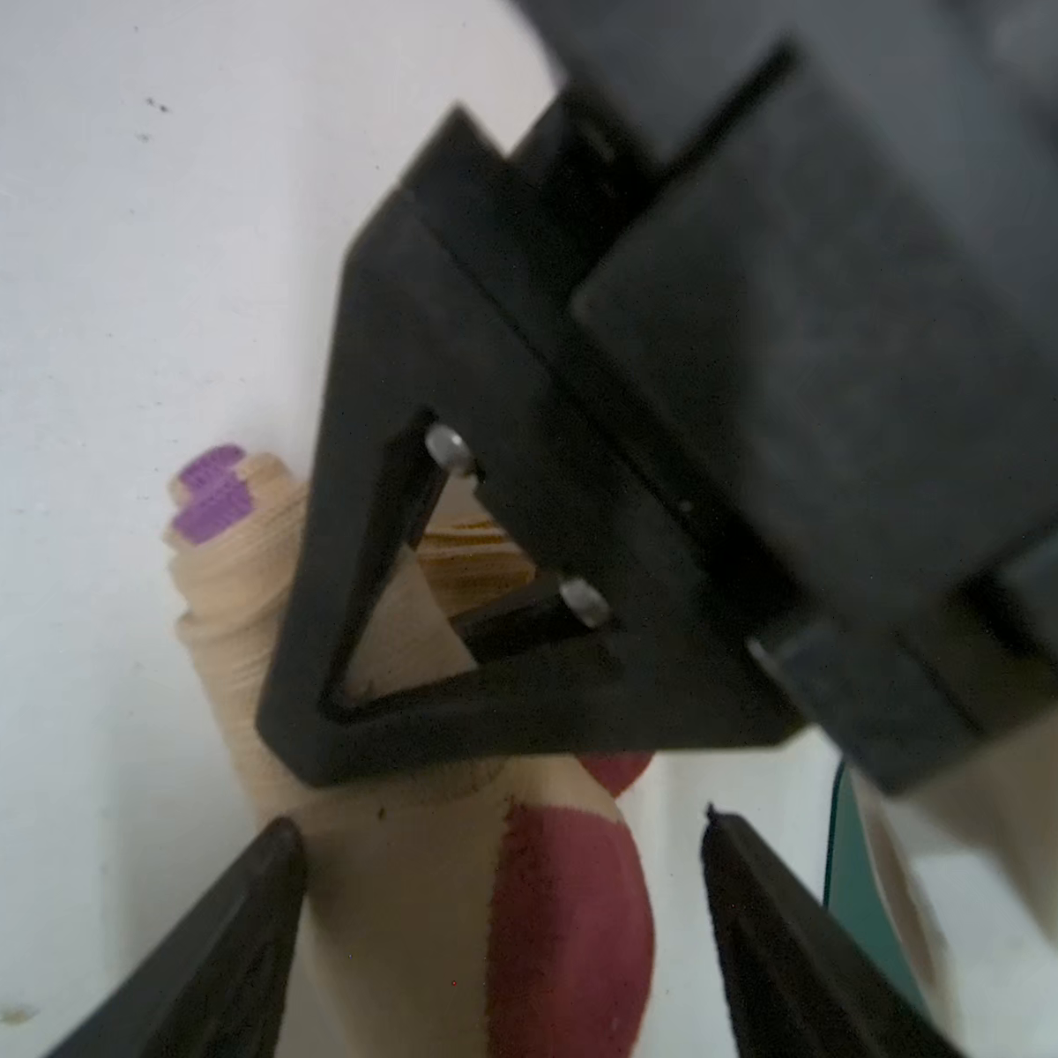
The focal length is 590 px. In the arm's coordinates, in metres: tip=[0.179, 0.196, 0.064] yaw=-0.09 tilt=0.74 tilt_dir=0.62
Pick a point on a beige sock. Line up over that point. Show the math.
Beige sock: at (399, 914)
Where the gripper would land: (492, 847)
Gap right in the image ≈ -0.013 m
Gap up in the image ≈ -0.008 m
Image right, in the arm's axes = (cos(yaw), sin(yaw)) = (cos(-0.09), sin(-0.09)) = (0.996, -0.090)
Image up, in the arm's axes = (-sin(yaw), cos(yaw)) = (0.090, 0.996)
Move = gap right * image right + gap up * image up = -0.013 * (0.996, -0.090) + (-0.008) * (0.090, 0.996) = (-0.014, -0.007) m
Target = tip + move = (0.179, 0.196) + (-0.014, -0.007) = (0.165, 0.189) m
Length of the move = sqrt((-0.014)^2 + (-0.007)^2) = 0.016 m
Lined up before the move (within 0.02 m)? 0.016 < 0.02, so yes
